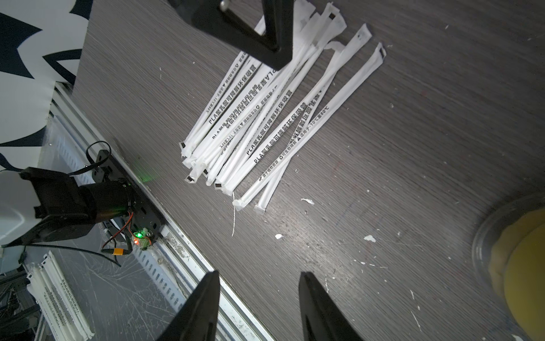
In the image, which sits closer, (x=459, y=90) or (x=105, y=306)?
(x=459, y=90)

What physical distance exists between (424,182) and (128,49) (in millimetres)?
465

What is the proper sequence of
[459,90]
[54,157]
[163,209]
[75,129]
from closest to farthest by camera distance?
[459,90]
[163,209]
[75,129]
[54,157]

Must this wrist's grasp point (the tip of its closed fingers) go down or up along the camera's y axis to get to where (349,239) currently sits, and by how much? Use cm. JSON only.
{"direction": "down", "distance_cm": 2.1}

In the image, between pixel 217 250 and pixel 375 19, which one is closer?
pixel 375 19

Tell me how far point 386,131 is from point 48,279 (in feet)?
2.773

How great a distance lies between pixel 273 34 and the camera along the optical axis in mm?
129

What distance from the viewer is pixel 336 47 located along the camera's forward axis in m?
0.202

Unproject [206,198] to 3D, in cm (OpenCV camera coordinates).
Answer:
(-8.6, 3.8, 29.5)

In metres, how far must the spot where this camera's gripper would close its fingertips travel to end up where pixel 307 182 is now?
0.150

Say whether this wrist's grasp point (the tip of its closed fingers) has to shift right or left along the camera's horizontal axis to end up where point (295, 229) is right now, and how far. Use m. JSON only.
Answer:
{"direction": "right", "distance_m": 0.041}

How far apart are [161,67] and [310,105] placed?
0.246 metres

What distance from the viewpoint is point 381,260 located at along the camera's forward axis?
0.679 feet

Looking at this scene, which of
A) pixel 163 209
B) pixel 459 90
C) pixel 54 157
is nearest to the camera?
pixel 459 90

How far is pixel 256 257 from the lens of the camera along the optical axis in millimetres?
270

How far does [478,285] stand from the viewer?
0.580ft

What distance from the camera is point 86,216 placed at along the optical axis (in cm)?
28.1

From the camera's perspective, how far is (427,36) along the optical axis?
0.174 metres

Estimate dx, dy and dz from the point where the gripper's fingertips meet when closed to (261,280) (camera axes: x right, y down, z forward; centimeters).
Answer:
(-0.2, 9.3, 17.5)

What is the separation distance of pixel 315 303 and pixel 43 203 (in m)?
0.339

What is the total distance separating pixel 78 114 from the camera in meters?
0.411

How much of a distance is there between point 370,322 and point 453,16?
0.964ft

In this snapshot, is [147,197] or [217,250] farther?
[147,197]

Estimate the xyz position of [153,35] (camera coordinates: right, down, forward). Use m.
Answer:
(-0.172, -0.203, 0.305)

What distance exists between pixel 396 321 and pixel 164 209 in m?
0.353

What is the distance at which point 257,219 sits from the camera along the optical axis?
0.262 metres

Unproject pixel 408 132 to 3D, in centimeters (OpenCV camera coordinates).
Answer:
(14.4, -3.6, 18.6)
